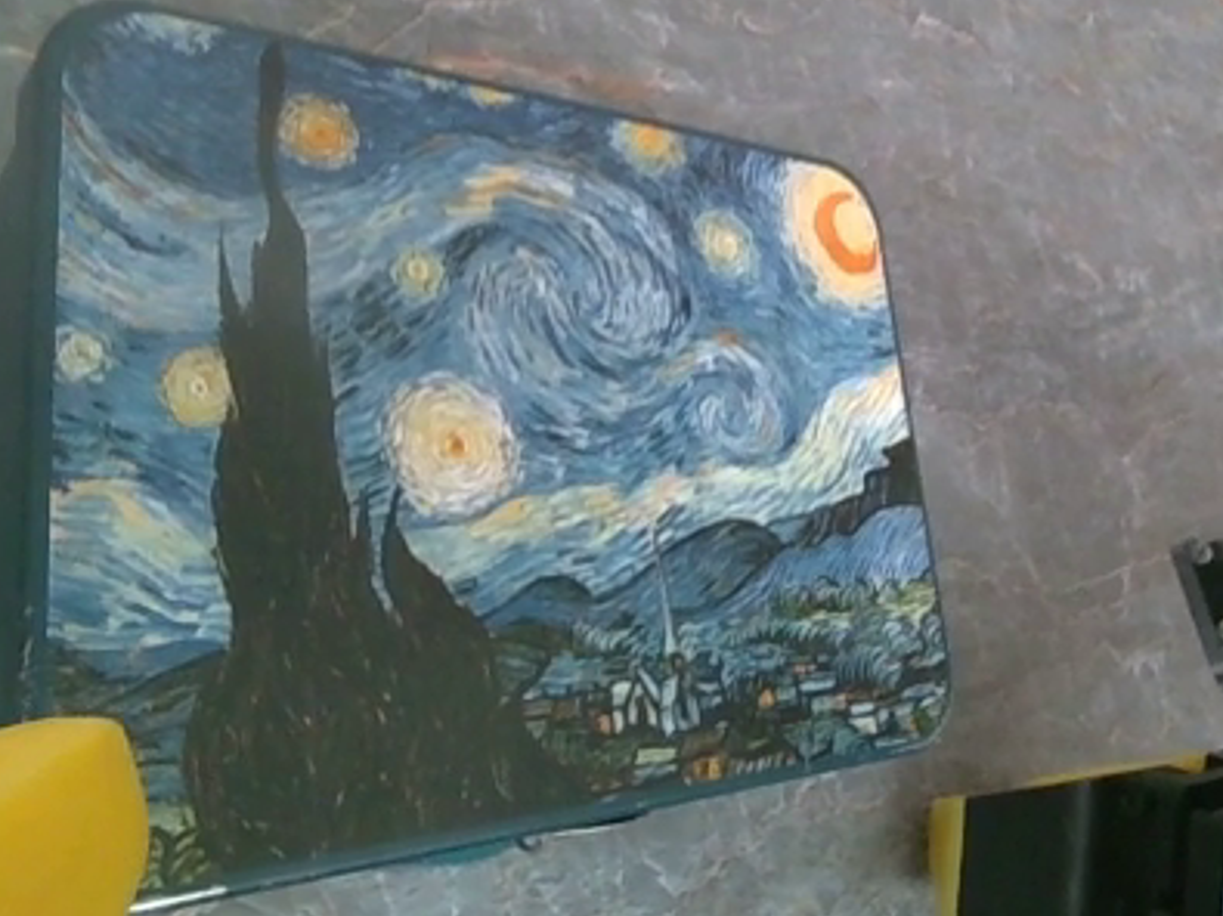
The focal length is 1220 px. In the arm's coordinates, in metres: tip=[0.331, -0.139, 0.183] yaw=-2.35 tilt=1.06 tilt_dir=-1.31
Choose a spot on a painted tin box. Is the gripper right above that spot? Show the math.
Painted tin box: at (444, 453)
Going straight down, the gripper lands at: (261, 808)
Offset right in the picture ~ 0.022 m
Offset up in the picture ~ 0.054 m
Picture right, in the arm's axes = (cos(yaw), sin(yaw)) = (cos(-2.35), sin(-2.35)) = (-0.703, -0.711)
Picture up, in the arm's axes = (-sin(yaw), cos(yaw)) = (0.711, -0.703)
Move = offset right * picture right + offset up * picture up = 0.022 * (-0.703, -0.711) + 0.054 * (0.711, -0.703) = (0.023, -0.054) m
Goal = tip + move = (0.331, -0.139) + (0.023, -0.054) = (0.354, -0.193) m
Distance to move = sqrt(0.023**2 + (-0.054)**2) = 0.059 m
Lined up (within 0.02 m)? 0.059 >= 0.02, so no
